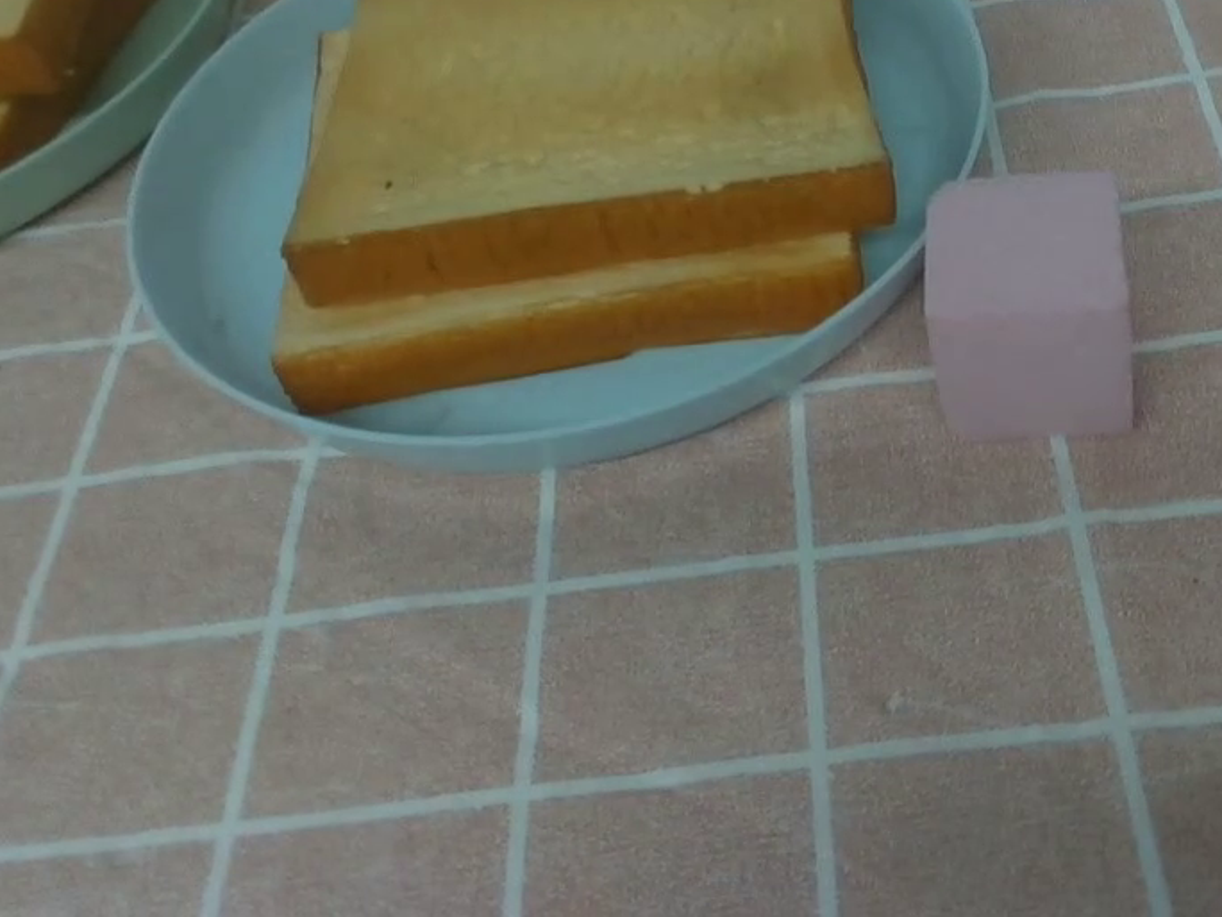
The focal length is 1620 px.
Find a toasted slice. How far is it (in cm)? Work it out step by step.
Position in the image: (597, 115)
Opposite edges: (323, 124), (855, 45)
Span in pixels = √((855 - 323)² + (124 - 45)²) = 538 px
Actual span ≈ 12.4 cm
Distance = focal length · actual span / span in pixels = 1620 · 12.4 / 538 = 37.3 cm
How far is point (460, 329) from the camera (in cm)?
35.3
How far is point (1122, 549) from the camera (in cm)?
31.8
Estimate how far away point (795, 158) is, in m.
0.35
